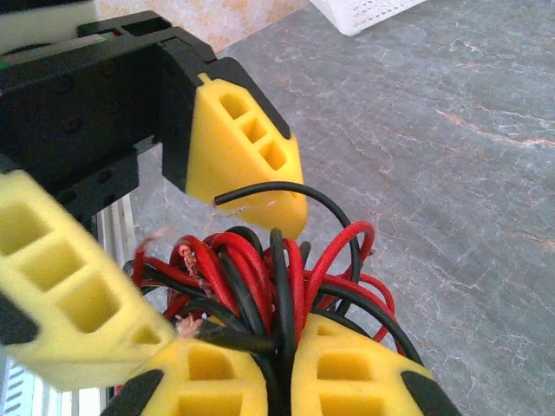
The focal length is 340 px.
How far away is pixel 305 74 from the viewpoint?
1.614 feet

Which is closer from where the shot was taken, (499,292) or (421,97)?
(499,292)

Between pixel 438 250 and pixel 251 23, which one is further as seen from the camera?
pixel 251 23

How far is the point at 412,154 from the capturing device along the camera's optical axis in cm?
36.3

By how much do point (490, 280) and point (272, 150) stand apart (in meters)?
0.239

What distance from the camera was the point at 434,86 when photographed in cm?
40.7

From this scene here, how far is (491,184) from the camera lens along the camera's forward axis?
0.318m

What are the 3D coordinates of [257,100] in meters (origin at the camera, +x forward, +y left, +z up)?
(0.131, 0.009, 0.040)

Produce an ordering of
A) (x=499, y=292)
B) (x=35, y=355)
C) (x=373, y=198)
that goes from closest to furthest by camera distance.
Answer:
(x=35, y=355) → (x=499, y=292) → (x=373, y=198)

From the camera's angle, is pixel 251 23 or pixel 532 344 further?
pixel 251 23

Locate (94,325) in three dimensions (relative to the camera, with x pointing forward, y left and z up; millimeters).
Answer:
(83, 46, -30)

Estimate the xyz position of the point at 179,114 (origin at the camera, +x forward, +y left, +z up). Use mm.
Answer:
(132, 39, 35)

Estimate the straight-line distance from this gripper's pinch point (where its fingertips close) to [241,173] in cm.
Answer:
6.1

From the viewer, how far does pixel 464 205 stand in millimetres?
314

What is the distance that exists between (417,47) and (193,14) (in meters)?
0.404

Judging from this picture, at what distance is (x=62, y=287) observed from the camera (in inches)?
2.89

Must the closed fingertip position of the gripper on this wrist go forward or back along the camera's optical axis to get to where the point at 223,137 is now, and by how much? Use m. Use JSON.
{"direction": "forward", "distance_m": 0.031}

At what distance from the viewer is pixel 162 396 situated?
5.6 cm

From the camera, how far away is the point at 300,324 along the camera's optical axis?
0.077 m

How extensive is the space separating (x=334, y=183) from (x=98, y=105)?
284mm

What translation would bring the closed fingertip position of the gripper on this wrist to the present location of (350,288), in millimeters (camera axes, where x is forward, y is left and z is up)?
(4, -20, 11)

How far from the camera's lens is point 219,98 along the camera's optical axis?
0.122 m

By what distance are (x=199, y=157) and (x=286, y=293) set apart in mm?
81

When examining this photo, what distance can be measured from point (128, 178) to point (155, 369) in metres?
0.103

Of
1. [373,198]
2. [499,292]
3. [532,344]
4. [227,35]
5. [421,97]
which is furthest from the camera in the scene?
[227,35]

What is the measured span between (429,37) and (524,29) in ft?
0.353

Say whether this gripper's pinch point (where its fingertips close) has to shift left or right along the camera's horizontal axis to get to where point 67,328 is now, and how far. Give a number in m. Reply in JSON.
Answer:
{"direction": "left", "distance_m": 0.046}
